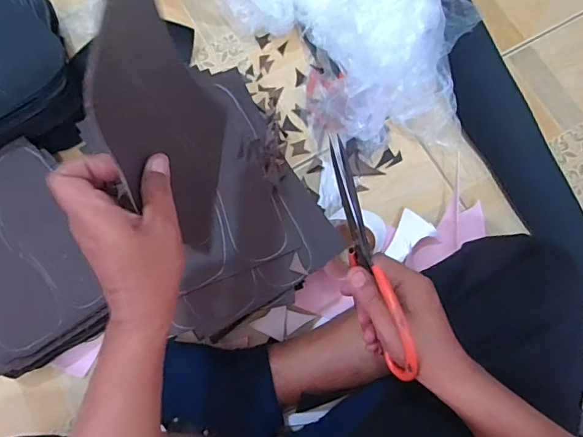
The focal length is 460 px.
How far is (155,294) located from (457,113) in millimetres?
534

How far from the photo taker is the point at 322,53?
69.7 centimetres

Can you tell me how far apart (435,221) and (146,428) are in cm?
47.5

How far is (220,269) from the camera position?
0.535 metres

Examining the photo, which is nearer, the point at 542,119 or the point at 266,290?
the point at 266,290

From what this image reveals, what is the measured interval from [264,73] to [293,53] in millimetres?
56

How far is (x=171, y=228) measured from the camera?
338mm

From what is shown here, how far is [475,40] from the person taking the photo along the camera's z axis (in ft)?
2.260

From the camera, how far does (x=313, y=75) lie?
2.298 ft

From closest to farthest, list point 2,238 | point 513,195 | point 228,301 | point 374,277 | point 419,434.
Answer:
point 374,277 < point 419,434 < point 228,301 < point 2,238 < point 513,195

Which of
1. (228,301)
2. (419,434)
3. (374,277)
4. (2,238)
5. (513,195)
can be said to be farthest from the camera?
(513,195)

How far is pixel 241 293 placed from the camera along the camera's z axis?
20.66 inches

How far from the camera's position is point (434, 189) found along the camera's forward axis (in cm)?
66.8

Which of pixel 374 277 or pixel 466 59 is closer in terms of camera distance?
pixel 374 277

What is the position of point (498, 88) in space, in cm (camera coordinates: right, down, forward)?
(31.0, -19.5, 69.0)

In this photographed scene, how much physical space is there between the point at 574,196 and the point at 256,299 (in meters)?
0.487

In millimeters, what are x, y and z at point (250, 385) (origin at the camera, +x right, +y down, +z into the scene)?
(-49, 201, 552)

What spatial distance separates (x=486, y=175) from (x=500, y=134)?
67mm

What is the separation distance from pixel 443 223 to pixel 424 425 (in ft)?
0.898

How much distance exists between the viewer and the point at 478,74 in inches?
26.94

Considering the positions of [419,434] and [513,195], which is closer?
[419,434]

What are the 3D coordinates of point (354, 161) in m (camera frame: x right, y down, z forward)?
(0.092, -0.083, 0.670)

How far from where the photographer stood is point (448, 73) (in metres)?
0.681
